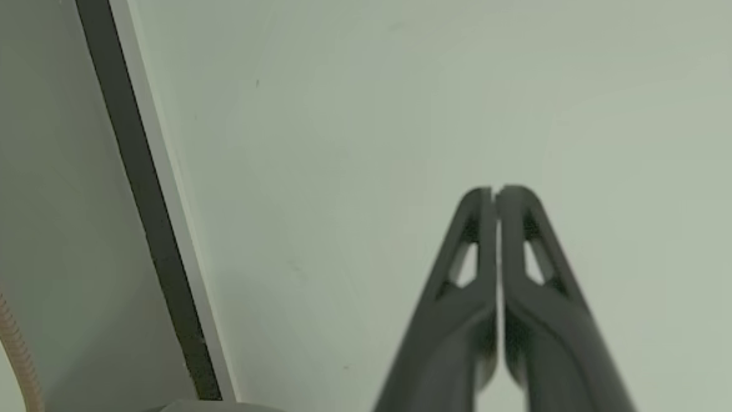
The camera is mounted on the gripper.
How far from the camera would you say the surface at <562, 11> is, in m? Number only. 0.639
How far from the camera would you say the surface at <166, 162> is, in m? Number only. 0.842
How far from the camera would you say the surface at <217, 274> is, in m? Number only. 0.947
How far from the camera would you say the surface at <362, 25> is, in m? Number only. 0.698
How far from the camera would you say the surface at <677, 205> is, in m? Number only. 0.734
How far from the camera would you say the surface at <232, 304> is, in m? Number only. 0.974
